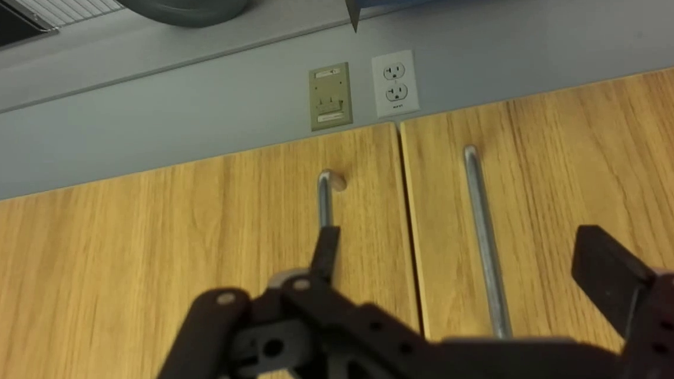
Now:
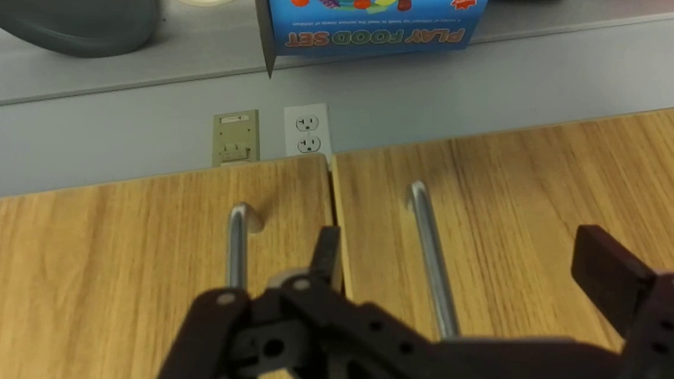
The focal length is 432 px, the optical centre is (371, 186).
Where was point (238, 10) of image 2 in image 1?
out of view
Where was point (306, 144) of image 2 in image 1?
[393, 92]
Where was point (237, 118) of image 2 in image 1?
[329, 72]
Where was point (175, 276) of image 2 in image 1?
[283, 225]
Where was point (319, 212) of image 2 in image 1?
[391, 173]
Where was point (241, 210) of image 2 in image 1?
[326, 175]
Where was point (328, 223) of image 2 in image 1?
[398, 182]
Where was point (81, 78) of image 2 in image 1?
[197, 46]
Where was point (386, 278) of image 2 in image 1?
[447, 227]
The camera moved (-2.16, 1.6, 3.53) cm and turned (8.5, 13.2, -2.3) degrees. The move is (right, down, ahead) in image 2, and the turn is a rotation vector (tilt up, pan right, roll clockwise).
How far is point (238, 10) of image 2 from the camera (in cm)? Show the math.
Match in image 1: out of view, so can't triangulate
Depth by eye ~ 71.7 cm
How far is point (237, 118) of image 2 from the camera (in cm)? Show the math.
Match in image 1: (329, 72)
Lens distortion: small
Without the rotation = (329, 72) rotated by (-8.5, -13.2, 2.3) degrees = (230, 131)
Parallax in y = 131 - 118 = 13 px
Pixels from centre = 131 - 186 = -55 px
Depth = (focal length * move down - pixels from centre * move ahead) / parallax = (432 * 1.6 - (-55) * 3.53) / 13 = (691.2 - (-194.15)) / 13 = 885.35 / 13 = 68.1 cm
